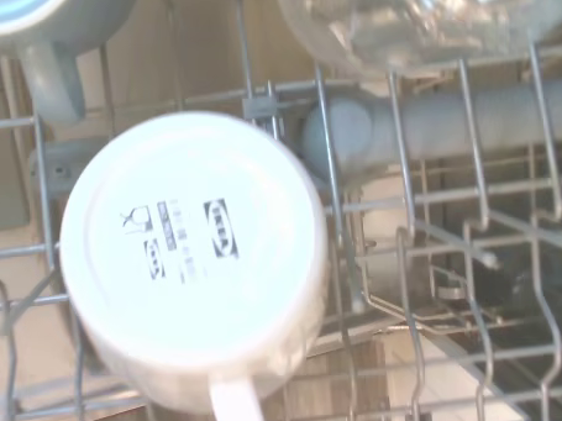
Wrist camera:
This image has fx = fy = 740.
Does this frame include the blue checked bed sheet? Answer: no
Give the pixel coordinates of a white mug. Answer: (197, 256)
